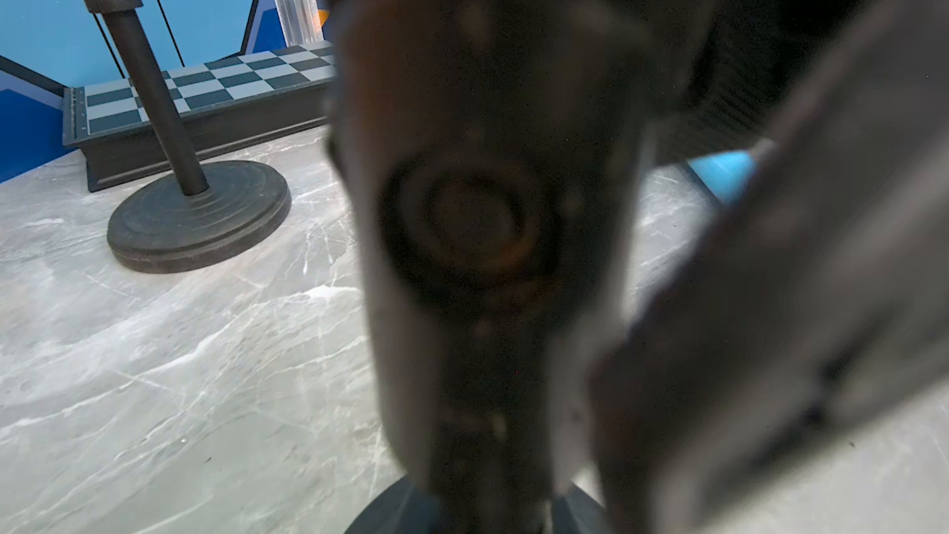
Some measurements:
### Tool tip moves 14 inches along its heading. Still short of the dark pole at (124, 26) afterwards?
No.

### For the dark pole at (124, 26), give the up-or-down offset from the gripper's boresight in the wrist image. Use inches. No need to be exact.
Up by 3 inches.

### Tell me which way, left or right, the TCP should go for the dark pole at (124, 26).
Left.

